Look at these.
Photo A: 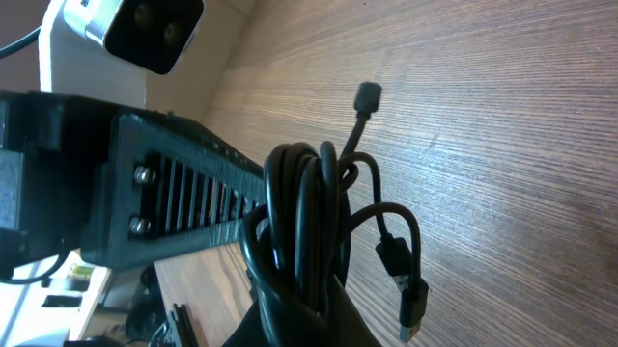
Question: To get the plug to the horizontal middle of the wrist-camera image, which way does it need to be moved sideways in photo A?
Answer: Left.

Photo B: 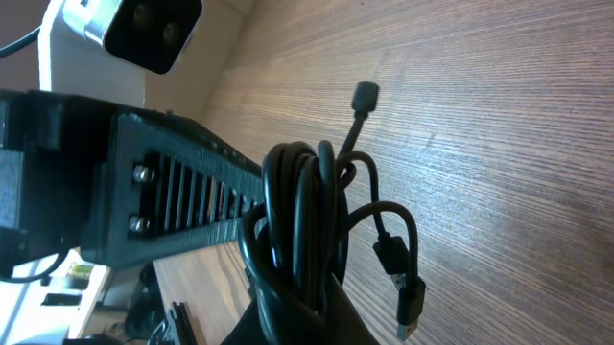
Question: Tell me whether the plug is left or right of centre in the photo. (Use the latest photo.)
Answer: Right.

